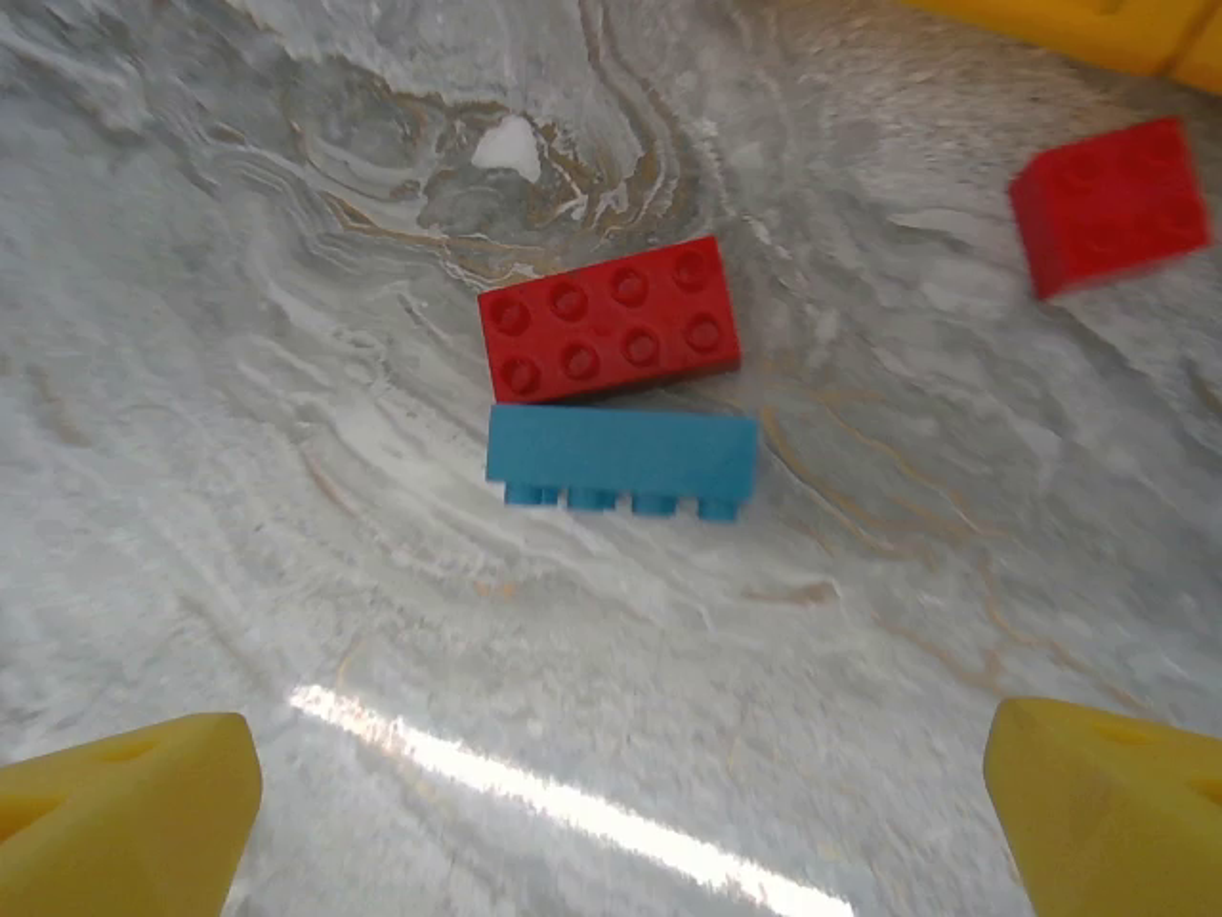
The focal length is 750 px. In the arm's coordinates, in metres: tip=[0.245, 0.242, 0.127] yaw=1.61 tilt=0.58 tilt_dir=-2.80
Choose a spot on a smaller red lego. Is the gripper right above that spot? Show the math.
Smaller red lego: at (1110, 205)
Where the gripper would land: (699, 634)
Offset right in the image ~ 0.100 m
Offset up in the image ~ 0.099 m
Image right, in the arm's axes = (cos(yaw), sin(yaw)) = (cos(1.61), sin(1.61)) = (-0.039, 0.999)
Image up, in the arm's axes = (-sin(yaw), cos(yaw)) = (-0.999, -0.039)
Move = offset right * image right + offset up * image up = 0.100 * (-0.039, 0.999) + 0.099 * (-0.999, -0.039) = (-0.103, 0.096) m
New position = tip + move = (0.245, 0.242) + (-0.103, 0.096) = (0.142, 0.338) m
Distance to move = sqrt((-0.103)**2 + 0.096**2) = 0.141 m
Lined up (within 0.02 m)? 0.141 >= 0.02, so no
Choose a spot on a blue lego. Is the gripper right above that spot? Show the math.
Blue lego: at (587, 453)
Where the gripper would land: (699, 634)
Offset right in the image ~ -0.021 m
Offset up in the image ~ 0.046 m
Image right, in the arm's axes = (cos(yaw), sin(yaw)) = (cos(1.61), sin(1.61)) = (-0.039, 0.999)
Image up, in the arm's axes = (-sin(yaw), cos(yaw)) = (-0.999, -0.039)
Move = offset right * image right + offset up * image up = -0.021 * (-0.039, 0.999) + 0.046 * (-0.999, -0.039) = (-0.045, -0.023) m
New position = tip + move = (0.245, 0.242) + (-0.045, -0.023) = (0.200, 0.219) m
Distance to move = sqrt((-0.045)**2 + (-0.023)**2) = 0.051 m
Lined up (within 0.02 m)? 0.051 >= 0.02, so no
